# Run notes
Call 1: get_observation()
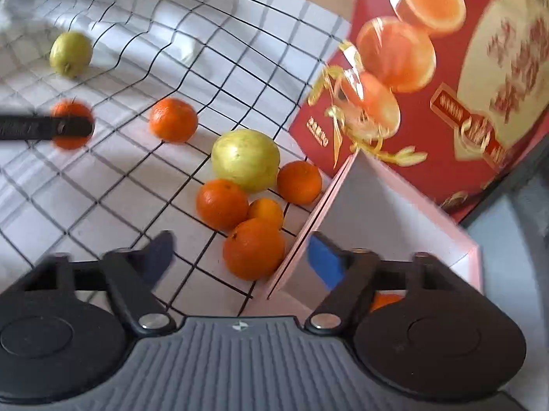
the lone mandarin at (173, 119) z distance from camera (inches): 10.6
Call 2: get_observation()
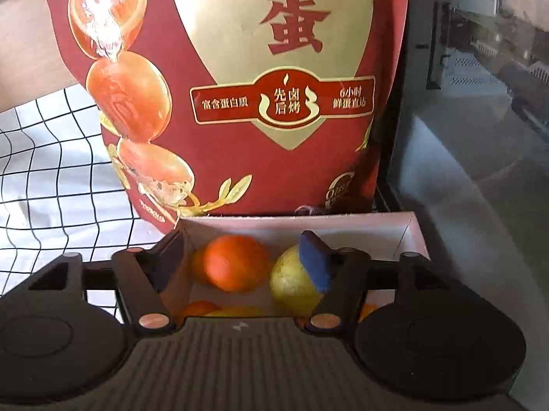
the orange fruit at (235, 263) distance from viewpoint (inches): 8.2
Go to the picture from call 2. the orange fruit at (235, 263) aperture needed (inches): 2.0
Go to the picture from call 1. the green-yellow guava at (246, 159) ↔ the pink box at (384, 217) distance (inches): 6.9
